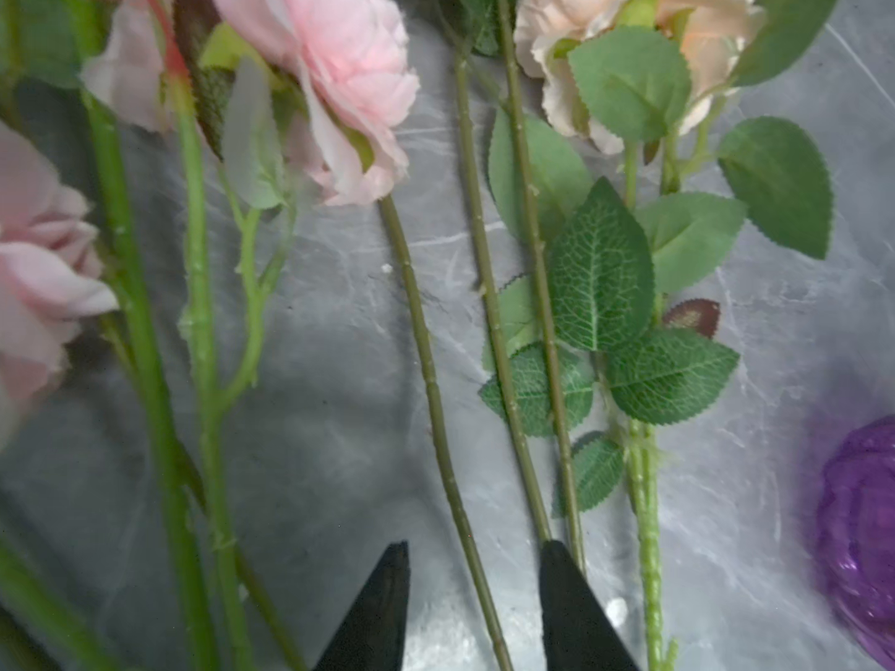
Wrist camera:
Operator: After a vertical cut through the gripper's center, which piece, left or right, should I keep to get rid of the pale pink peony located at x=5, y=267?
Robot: right
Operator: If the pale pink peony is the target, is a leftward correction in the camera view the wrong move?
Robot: no
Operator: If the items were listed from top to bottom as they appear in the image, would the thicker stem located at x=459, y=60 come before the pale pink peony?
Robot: yes
